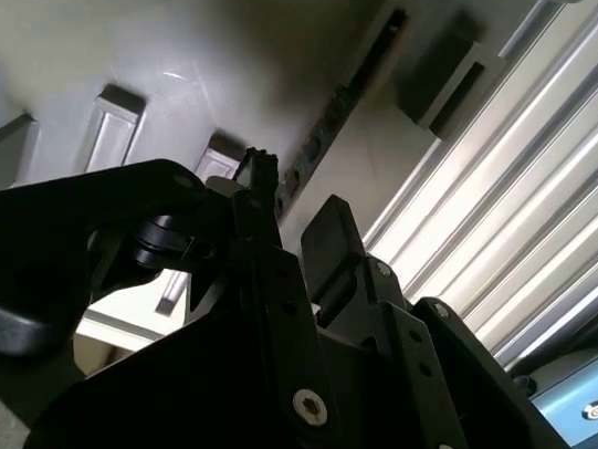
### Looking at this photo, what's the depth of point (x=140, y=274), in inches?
3.8

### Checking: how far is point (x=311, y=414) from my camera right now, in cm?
6.2

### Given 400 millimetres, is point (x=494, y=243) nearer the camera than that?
Yes.

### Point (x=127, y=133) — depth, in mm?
176

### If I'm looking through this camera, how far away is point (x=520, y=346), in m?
0.285

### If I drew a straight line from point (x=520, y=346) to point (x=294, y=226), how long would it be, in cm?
17.6

